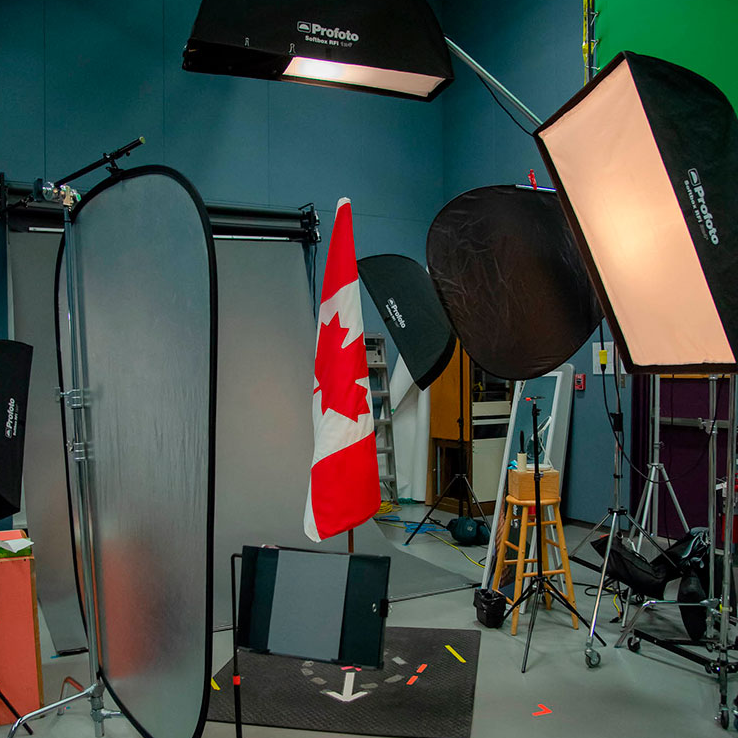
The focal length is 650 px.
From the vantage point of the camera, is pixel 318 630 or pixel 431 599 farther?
pixel 431 599

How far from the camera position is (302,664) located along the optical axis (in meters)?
2.84

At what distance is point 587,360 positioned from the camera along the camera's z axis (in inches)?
201

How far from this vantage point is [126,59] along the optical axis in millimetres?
5242

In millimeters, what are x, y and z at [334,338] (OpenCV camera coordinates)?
(-150, -133, 2844)

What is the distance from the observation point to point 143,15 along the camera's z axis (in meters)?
5.31

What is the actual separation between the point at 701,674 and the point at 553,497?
931 mm

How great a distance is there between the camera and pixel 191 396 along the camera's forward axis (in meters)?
1.18

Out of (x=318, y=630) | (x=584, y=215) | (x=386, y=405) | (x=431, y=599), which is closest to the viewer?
(x=584, y=215)

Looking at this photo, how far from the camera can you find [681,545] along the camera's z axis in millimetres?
3074

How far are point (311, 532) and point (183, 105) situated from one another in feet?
13.5

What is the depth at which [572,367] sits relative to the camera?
5.07 metres

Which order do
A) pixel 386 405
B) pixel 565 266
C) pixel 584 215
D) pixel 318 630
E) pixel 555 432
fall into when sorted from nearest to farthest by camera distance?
pixel 584 215
pixel 565 266
pixel 318 630
pixel 555 432
pixel 386 405

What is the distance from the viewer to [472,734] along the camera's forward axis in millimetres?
2203

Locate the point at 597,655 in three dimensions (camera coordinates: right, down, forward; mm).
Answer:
(943, 1182, 2699)

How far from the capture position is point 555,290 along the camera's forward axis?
172 centimetres

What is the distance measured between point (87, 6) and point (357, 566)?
5.09m

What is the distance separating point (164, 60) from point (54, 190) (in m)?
4.16

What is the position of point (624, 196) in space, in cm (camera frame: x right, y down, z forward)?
(53, -36, 135)

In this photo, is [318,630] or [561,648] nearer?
[318,630]

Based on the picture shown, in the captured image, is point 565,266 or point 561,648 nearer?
point 565,266

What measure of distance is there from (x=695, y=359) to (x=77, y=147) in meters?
5.03

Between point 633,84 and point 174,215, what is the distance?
2.91ft
